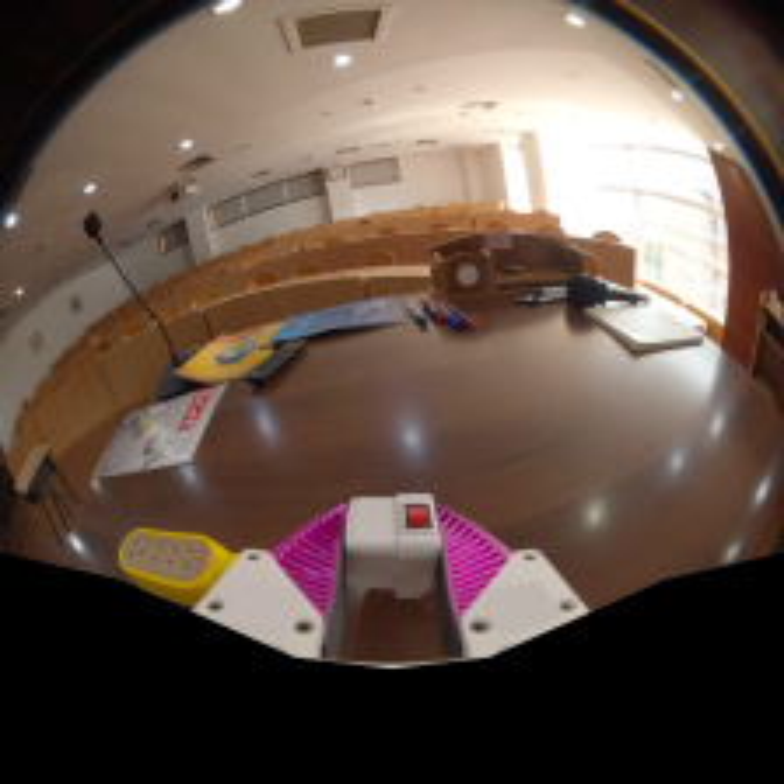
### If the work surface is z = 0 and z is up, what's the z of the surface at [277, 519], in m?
About 0.000 meters.

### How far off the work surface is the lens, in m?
About 0.210 meters.

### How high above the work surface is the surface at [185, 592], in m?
About 0.028 meters.

